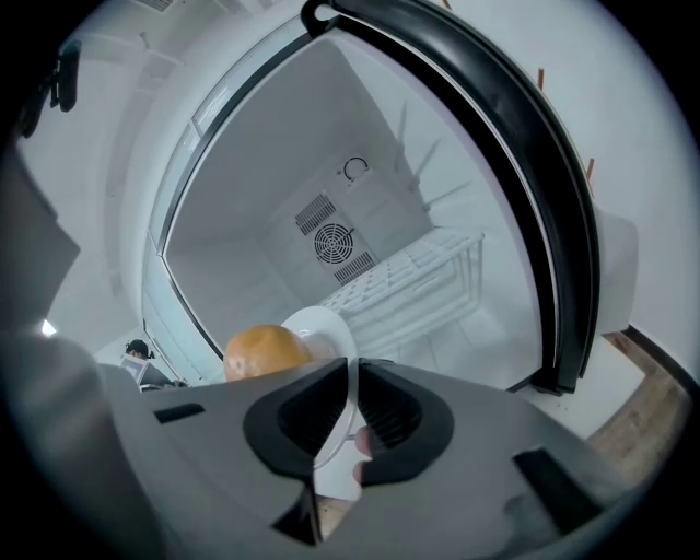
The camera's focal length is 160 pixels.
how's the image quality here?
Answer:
fairly clear, with fisheye distortion and dark corners
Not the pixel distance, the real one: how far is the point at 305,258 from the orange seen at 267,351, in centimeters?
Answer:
26.6 cm
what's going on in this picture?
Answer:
a gripper is in front of an open white fridge-like compartment with a vent and a white basket inside, and there's a round orange fruit on something white nearby.
